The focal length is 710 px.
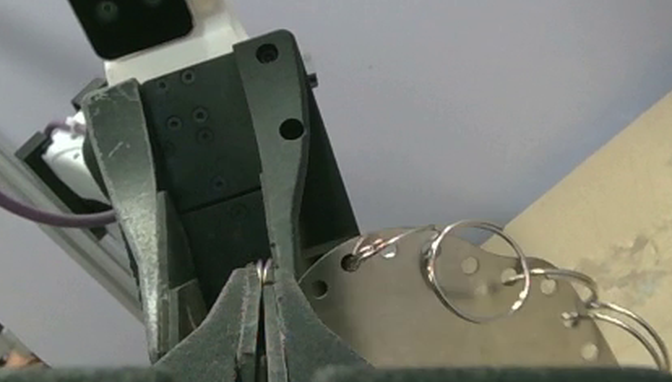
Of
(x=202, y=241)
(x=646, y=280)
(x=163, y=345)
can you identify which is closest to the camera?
(x=163, y=345)

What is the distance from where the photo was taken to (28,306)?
106.4cm

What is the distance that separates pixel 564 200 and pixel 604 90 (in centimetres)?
12.4

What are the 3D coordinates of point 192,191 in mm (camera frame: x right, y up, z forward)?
(-49, 0, 235)

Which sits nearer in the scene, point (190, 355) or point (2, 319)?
point (190, 355)

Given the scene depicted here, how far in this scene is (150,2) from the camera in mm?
250

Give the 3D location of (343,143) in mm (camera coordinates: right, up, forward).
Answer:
(6, 52, 766)

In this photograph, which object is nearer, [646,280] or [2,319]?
[646,280]

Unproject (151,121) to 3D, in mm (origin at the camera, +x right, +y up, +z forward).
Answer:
(-64, 24, 238)

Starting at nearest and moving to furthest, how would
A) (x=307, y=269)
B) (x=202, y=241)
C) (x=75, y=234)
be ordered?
(x=307, y=269) → (x=202, y=241) → (x=75, y=234)

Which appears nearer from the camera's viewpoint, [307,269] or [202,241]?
[307,269]

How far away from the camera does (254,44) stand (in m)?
0.238

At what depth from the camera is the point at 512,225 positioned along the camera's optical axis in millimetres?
759

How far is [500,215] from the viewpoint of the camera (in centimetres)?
78.3

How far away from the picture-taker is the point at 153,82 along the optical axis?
242 millimetres

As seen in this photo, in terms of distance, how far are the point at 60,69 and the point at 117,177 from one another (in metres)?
0.606

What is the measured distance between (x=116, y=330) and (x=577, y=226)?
2.265ft

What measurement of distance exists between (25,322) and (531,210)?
787 millimetres

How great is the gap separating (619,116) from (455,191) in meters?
0.181

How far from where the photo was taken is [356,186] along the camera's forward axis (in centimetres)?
78.2

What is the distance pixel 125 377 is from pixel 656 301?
0.539 meters

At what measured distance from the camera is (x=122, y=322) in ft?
3.397

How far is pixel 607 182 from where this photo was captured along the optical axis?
26.69 inches
